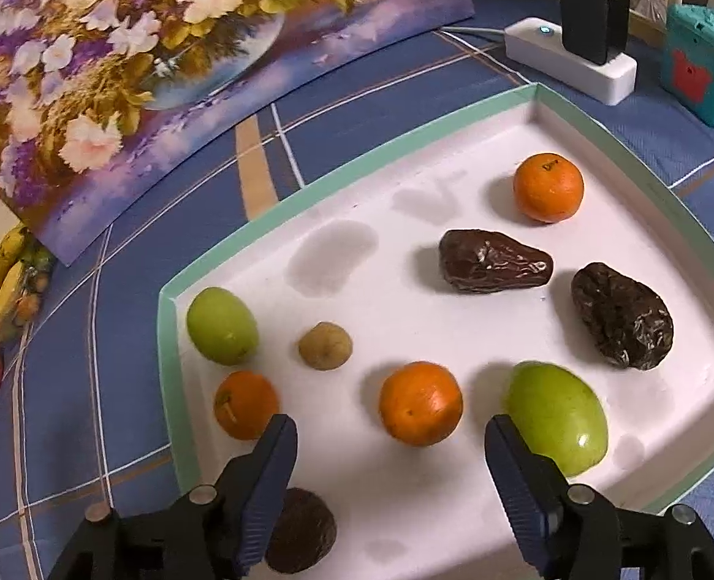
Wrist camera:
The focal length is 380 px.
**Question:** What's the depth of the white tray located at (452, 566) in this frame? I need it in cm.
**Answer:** 12.8 cm

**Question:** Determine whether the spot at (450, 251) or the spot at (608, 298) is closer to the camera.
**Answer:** The spot at (608, 298)

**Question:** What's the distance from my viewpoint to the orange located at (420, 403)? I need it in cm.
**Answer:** 14.1 cm

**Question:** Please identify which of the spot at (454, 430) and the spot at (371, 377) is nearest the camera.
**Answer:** The spot at (454, 430)

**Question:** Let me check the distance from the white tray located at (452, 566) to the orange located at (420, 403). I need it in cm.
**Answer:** 7.8 cm

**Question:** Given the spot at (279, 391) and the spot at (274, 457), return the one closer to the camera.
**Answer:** The spot at (274, 457)

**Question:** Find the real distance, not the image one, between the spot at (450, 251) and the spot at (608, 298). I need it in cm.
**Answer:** 7.4 cm

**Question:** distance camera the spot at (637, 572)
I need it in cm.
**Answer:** 9.4 cm

